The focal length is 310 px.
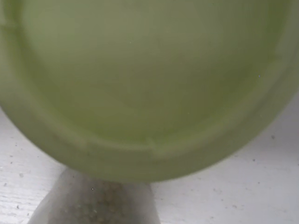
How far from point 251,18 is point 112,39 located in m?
0.032

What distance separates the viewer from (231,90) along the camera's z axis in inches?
3.28

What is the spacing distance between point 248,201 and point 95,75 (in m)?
0.147

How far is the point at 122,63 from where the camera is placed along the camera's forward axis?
81 millimetres

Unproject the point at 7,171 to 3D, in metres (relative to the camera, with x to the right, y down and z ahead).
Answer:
(-0.089, 0.034, 0.179)

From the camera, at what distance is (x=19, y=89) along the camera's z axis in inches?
2.81

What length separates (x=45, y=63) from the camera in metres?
0.077

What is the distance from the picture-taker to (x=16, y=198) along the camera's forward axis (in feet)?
0.593

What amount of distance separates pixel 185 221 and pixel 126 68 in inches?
5.34

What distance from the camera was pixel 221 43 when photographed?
8.3 centimetres

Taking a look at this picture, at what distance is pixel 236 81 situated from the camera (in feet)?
0.274

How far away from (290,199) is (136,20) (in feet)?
0.522

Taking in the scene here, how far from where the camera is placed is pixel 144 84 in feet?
0.270

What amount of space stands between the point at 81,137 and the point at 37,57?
22 mm

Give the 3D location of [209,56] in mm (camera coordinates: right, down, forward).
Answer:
(13, -12, 83)

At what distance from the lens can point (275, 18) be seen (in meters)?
0.081

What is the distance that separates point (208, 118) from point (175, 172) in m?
0.015

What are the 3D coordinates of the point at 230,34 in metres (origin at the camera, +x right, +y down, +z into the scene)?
(0.018, -0.016, 0.083)
